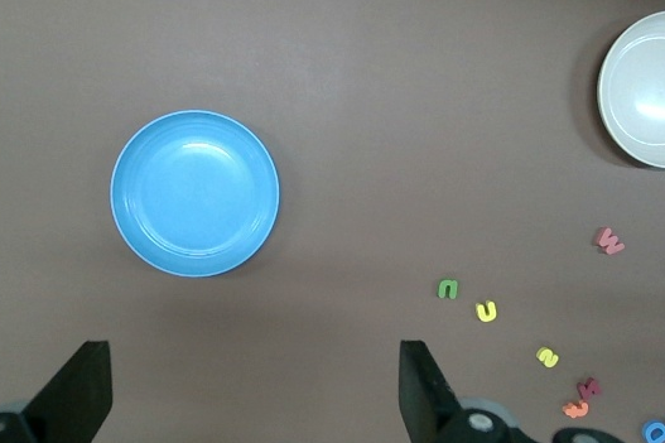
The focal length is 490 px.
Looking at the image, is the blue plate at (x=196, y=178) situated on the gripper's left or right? In this image, the blue plate at (x=196, y=178) sits on the gripper's left.
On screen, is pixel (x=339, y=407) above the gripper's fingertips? No.
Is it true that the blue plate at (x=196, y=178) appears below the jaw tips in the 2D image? No.
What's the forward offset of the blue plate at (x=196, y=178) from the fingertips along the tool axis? Only counting the approach direction, the blue plate at (x=196, y=178) is forward of the fingertip plane by 0.434 metres.
